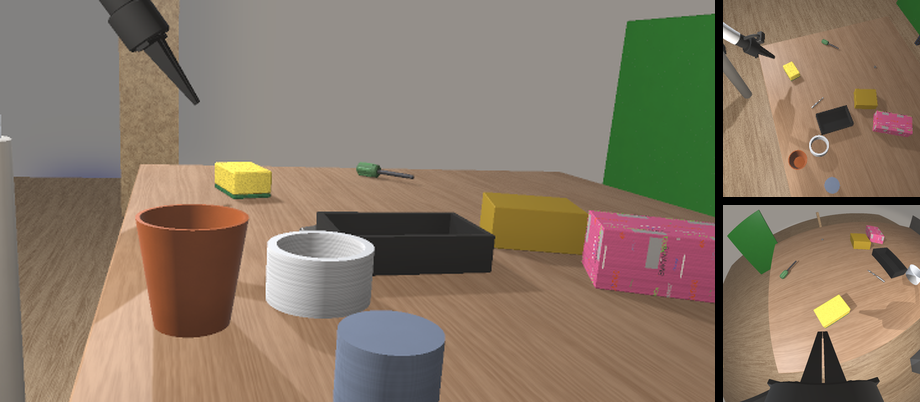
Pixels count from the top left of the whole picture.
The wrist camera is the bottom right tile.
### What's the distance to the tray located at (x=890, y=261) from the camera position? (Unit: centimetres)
34.2

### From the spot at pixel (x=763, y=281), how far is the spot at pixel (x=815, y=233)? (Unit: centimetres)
155.7

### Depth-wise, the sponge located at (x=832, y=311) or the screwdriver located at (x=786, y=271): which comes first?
sponge

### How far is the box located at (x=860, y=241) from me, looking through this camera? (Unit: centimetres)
36.3

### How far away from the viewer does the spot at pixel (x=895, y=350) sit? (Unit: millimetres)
755

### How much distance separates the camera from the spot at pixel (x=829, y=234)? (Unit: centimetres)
52.4

